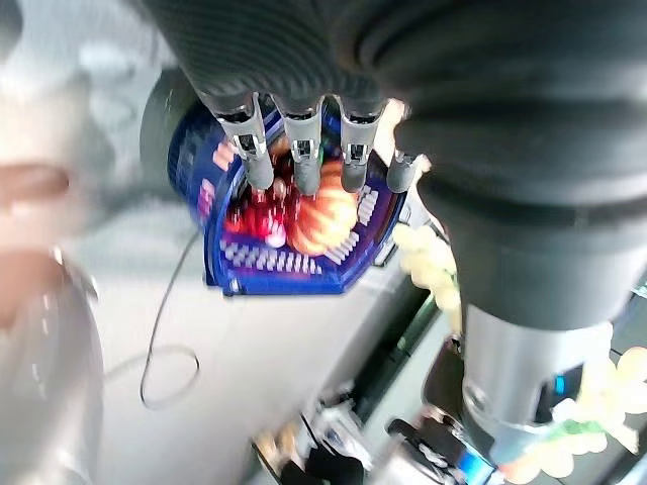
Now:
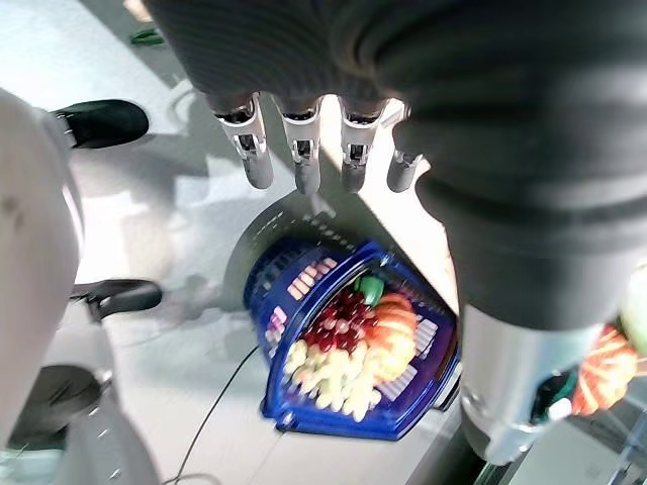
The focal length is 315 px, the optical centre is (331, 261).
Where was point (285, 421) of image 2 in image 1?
[232, 288]
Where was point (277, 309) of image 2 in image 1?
[204, 182]
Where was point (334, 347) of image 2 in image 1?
[273, 218]
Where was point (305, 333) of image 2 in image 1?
[239, 207]
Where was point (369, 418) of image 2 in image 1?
[316, 279]
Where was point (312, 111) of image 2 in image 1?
on the gripper
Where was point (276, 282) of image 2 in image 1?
[200, 153]
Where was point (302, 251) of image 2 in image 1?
hidden
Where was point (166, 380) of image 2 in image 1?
[107, 270]
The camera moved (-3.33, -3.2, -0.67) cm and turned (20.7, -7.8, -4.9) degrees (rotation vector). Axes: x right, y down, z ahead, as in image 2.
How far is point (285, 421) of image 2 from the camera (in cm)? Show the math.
In image 1: (232, 288)
Lens distortion: small
Without the rotation = (232, 288) rotated by (-20.7, 7.8, 4.9) degrees = (263, 401)
Shift in x = 263 - 285 = -22 px
Pixels from centre = 263 - 331 = -68 px
Depth = (focal length × move right - pixels from centre × move ahead) / shift = (315 × (-3.33) - (-68) × (-0.67)) / (-22) = (-1048.95 - 45.56) / (-22) = -1094.51 / (-22) = 49.8 cm
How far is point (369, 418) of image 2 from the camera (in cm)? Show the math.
In image 1: (316, 279)
Lens distortion: small
Without the rotation = (316, 279) rotated by (-20.7, 7.8, 4.9) degrees = (353, 402)
Shift in x = 353 - 369 = -16 px
Pixels from centre = 353 - 331 = 22 px
Depth = (focal length × move right - pixels from centre × move ahead) / shift = (315 × (-3.33) - 22 × (-0.67)) / (-16) = (-1048.95 - (-14.74)) / (-16) = -1034.21 / (-16) = 64.6 cm
